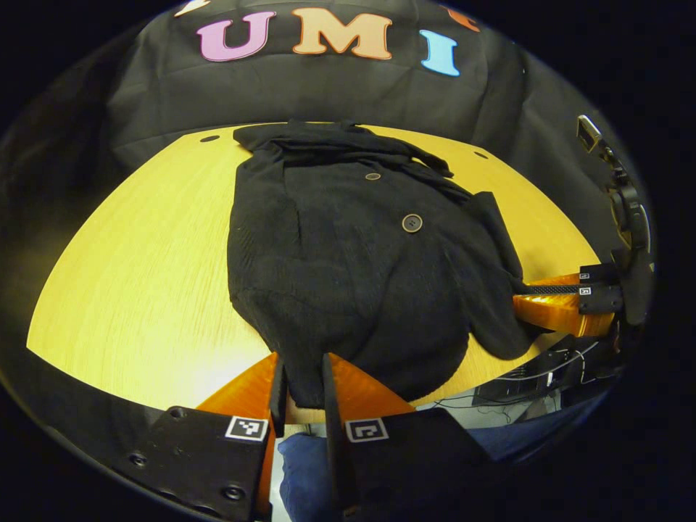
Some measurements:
Operator: closer to camera: the wooden table at (x=135, y=290) or the button at (x=412, y=222)?
Robot: wooden table
Operator: What depth does the camera see the garment at (x=345, y=268) at? [millimeters] Just the number.
Robot: 172
Operator: distance from camera to the spot at (x=243, y=182)? [millimeters] Just the number.
Robot: 257
Operator: Who is nearer to the camera, the spot at (x=235, y=340) or the spot at (x=173, y=272)?
Robot: spot at (x=235, y=340)
Operator: Need depth of the spot at (x=137, y=165) from the camera. [millimeters] Just the number.
Robot: 535
Operator: Which has the lower depth value, the spot at (x=473, y=220) or the spot at (x=197, y=229)?
Robot: spot at (x=197, y=229)
